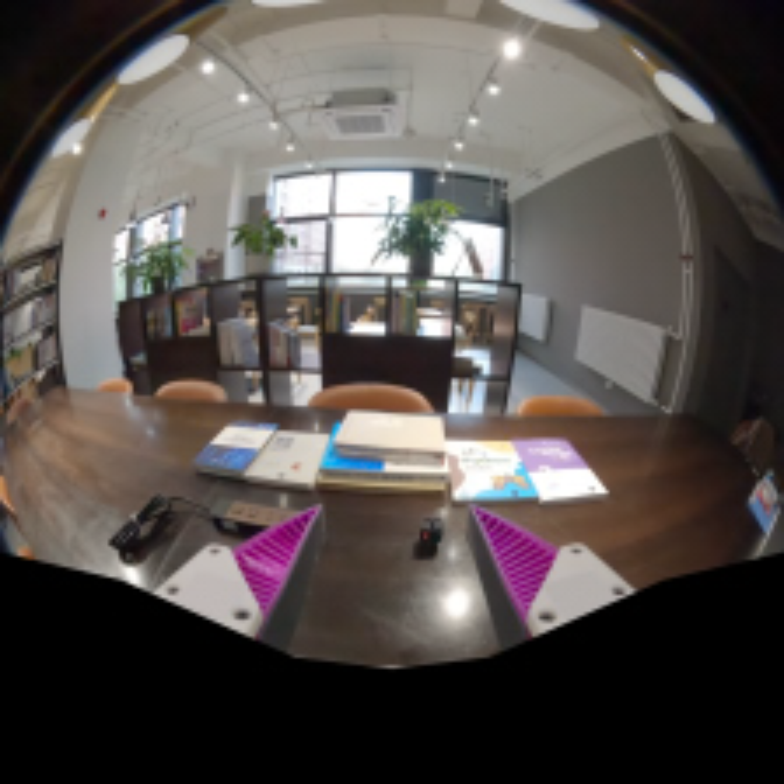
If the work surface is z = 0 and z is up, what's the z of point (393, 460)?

5.8 cm

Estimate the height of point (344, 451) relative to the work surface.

6.8 cm

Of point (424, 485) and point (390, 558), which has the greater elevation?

Point (424, 485)

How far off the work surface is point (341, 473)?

4.0 cm

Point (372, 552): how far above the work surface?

0.0 cm

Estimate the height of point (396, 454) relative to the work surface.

7.1 cm

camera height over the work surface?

42.6 cm

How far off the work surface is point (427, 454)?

7.6 cm

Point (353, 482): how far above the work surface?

2.3 cm

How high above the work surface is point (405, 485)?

2.3 cm

